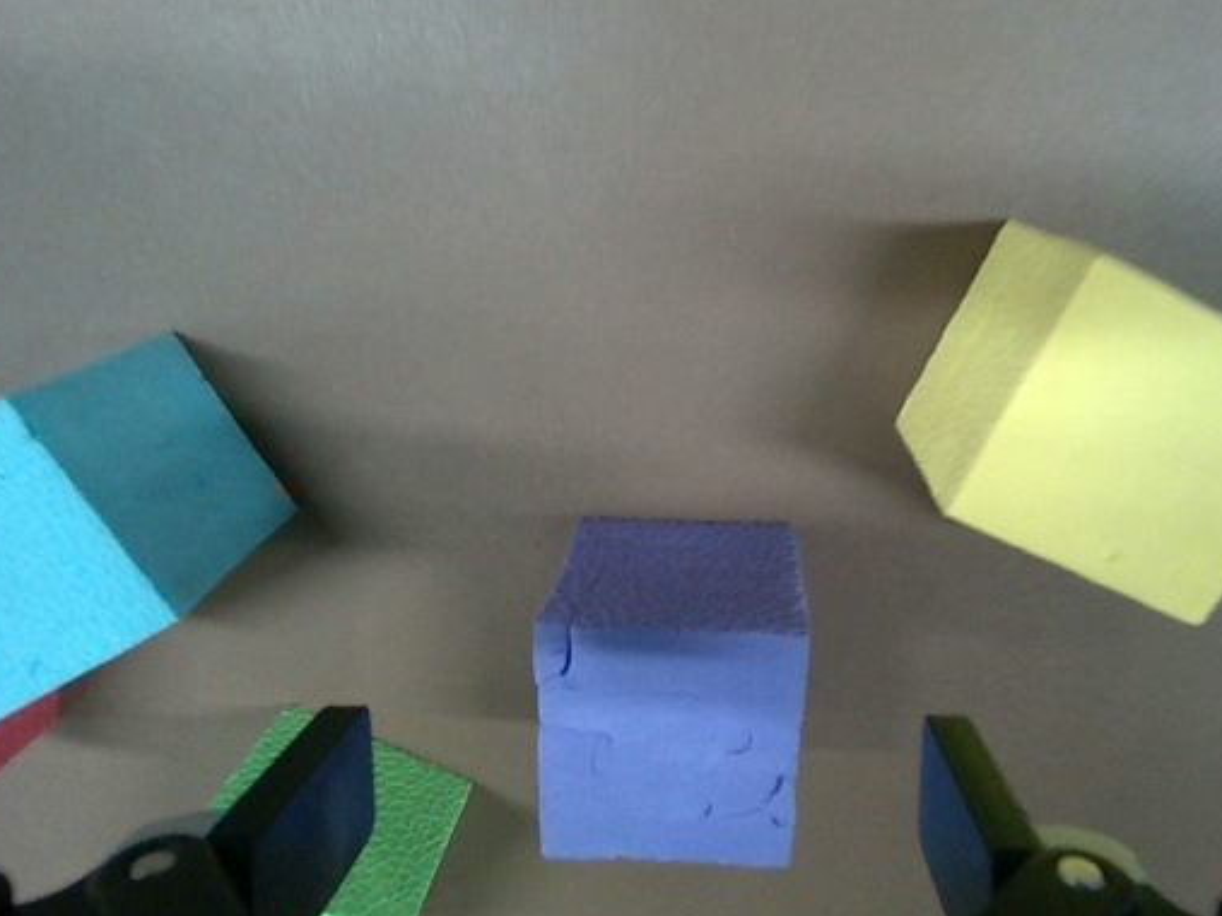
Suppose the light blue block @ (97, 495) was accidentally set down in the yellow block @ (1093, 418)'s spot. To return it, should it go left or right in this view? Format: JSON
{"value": "left"}
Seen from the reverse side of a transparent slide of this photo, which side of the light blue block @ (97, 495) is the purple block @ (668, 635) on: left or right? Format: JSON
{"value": "left"}
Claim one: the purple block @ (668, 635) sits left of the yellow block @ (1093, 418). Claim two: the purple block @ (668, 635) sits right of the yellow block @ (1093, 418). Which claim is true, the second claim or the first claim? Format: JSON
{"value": "the first claim"}
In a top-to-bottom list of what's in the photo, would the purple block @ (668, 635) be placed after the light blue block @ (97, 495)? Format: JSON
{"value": "yes"}
